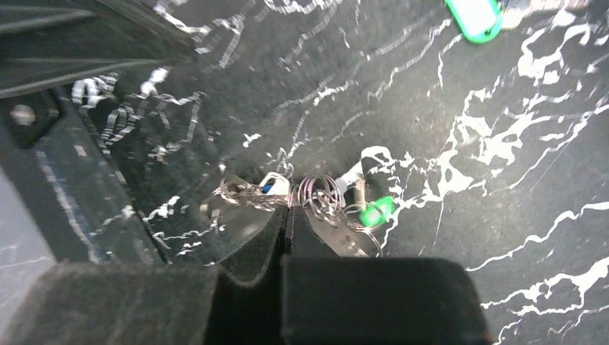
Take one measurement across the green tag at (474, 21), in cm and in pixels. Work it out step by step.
Physical span ≈ 2.5 cm
Opposite edges: (457, 21), (500, 21)
Apparent span = 500 − 457 = 43 px
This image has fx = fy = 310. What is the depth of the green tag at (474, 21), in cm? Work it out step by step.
Distance = focal length × physical span / apparent span = 310 × 2.5 / 43 = 18.0 cm
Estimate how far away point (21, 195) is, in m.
0.329
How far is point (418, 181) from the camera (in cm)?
21.5
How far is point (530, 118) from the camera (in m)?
0.192
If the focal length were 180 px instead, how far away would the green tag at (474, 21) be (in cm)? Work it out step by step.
Distance = focal length × physical span / apparent span = 180 × 2.5 / 43 = 10.5 cm
